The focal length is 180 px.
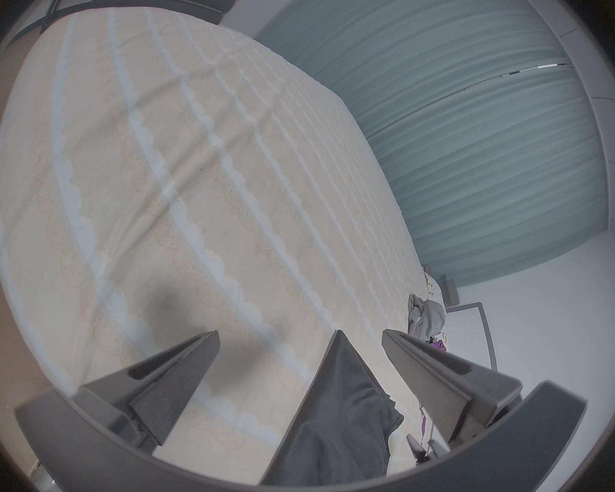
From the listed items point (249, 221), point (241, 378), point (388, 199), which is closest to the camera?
point (241, 378)

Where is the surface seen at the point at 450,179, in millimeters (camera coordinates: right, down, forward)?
(1159, -539, 1165)

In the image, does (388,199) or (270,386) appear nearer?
(270,386)

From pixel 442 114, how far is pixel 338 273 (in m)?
1.577

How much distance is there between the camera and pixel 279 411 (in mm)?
131

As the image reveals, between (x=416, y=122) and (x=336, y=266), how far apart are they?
150.8cm

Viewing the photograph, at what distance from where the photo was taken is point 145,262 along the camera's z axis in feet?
0.313

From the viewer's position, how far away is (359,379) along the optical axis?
0.220 metres

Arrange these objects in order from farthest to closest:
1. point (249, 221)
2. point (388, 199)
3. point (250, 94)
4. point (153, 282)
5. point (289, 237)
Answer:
point (388, 199) → point (250, 94) → point (289, 237) → point (249, 221) → point (153, 282)

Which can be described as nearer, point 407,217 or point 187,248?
point 187,248

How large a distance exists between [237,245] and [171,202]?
0.069 m

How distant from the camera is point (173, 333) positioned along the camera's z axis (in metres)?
0.097

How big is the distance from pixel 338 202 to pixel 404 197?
135.9 cm

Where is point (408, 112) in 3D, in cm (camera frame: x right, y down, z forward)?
(78.8, -103.4, 107.3)

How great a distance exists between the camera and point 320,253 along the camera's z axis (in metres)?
0.257

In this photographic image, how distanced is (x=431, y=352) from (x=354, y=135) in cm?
97.3

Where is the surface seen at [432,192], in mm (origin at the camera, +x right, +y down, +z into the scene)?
(1047, -446, 1287)

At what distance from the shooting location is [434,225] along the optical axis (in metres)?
1.399

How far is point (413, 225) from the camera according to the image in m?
1.495

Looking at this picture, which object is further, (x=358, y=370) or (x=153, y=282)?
(x=358, y=370)

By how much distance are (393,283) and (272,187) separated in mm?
459

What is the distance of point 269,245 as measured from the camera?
189 mm

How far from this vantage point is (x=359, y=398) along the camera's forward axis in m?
0.208
